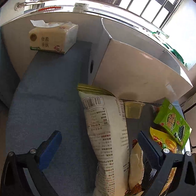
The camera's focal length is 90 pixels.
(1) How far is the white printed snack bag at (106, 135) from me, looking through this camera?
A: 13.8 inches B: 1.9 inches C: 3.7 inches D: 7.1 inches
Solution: C
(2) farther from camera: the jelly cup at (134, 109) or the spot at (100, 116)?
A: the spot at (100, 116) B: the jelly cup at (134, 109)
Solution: B
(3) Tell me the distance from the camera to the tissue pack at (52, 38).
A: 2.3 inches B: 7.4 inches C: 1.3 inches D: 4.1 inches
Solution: B
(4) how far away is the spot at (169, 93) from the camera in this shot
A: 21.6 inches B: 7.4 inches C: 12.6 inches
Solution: B
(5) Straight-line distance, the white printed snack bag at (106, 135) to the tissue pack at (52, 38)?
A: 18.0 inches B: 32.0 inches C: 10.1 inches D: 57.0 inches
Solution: C
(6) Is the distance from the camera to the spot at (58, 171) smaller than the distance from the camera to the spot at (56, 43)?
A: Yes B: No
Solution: A
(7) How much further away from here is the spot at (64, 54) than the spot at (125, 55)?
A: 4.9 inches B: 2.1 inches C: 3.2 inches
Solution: A
